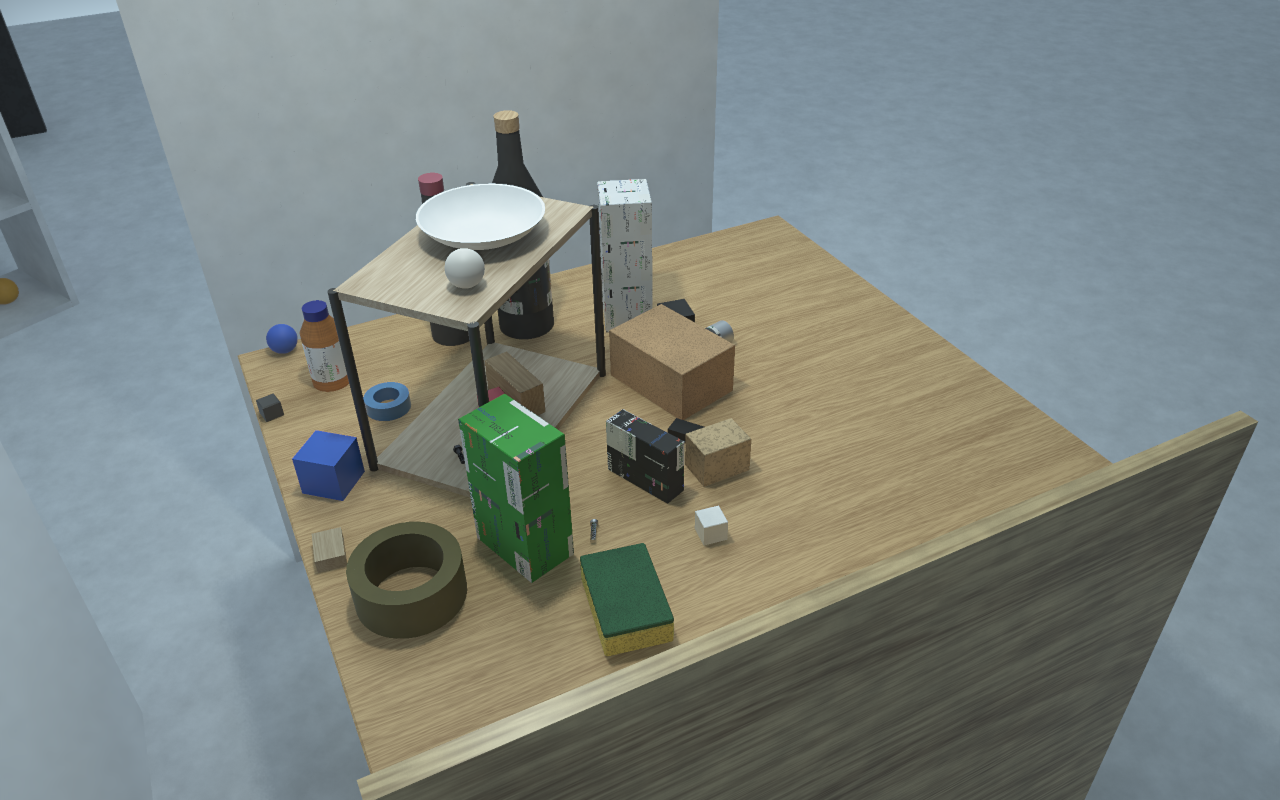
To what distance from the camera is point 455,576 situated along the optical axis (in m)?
0.962

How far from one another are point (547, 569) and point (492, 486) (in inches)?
4.34

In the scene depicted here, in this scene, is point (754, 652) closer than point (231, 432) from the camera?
Yes

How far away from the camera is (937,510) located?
42.85 inches

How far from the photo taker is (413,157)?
1.551 meters

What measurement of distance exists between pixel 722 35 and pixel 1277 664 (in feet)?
11.101

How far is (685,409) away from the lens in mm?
1211

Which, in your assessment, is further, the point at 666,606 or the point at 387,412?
the point at 387,412

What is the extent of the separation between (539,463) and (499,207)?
34.7 centimetres

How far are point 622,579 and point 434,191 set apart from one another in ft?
1.829

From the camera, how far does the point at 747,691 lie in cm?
81.6

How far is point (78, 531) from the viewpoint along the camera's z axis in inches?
76.94

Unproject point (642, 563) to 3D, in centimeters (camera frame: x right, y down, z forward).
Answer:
(0.2, 16.1, 98.8)

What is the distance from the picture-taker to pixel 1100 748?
129.4 cm

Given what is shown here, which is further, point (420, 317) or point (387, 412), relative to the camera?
point (387, 412)

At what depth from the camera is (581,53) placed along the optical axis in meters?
1.584

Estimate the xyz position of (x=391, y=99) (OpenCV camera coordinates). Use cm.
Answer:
(-36.9, -44.6, 148.7)

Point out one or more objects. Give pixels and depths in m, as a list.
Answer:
- block [329,550]: 1.032 m
